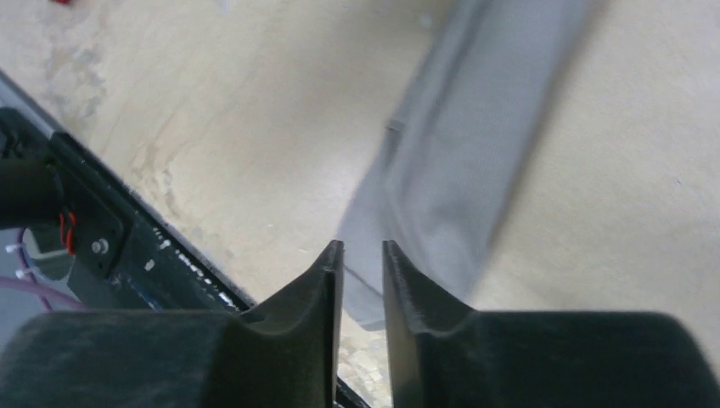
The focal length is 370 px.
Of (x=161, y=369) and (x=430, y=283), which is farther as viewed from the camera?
(x=430, y=283)

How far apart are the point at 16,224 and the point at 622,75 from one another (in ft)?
1.491

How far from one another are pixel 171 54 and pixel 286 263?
18.5cm

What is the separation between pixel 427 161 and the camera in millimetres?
219

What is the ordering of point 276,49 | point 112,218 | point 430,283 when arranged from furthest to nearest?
point 112,218
point 276,49
point 430,283

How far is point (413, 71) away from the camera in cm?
21.4

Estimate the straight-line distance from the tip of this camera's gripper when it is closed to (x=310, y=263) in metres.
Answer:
0.121

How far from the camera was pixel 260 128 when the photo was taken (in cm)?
26.2

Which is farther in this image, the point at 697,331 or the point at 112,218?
the point at 112,218

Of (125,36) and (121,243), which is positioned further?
(121,243)

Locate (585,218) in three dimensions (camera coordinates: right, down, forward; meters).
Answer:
(0.114, 0.004, 0.191)

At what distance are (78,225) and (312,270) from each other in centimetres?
34.5

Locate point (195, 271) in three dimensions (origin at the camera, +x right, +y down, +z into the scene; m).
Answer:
(-0.142, 0.051, 0.305)

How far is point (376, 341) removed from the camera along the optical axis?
251 millimetres

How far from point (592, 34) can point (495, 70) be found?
46mm

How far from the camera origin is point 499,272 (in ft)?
0.696

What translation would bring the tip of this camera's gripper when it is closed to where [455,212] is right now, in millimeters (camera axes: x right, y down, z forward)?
(54, -14, 67)

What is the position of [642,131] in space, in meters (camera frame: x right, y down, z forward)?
(0.133, -0.038, 0.176)

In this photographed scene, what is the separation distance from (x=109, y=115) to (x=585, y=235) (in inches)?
14.96

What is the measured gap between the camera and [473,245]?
216 mm

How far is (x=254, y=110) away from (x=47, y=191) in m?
0.223

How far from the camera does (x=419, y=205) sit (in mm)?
225

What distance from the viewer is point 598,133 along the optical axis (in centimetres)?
18.3

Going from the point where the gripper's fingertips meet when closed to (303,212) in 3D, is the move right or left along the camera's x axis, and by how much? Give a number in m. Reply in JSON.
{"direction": "left", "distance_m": 0.043}

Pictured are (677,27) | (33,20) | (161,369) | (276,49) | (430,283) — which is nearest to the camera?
(161,369)

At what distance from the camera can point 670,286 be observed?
0.594 ft

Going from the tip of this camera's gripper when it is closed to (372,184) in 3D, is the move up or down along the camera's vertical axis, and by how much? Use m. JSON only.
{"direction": "up", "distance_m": 0.032}
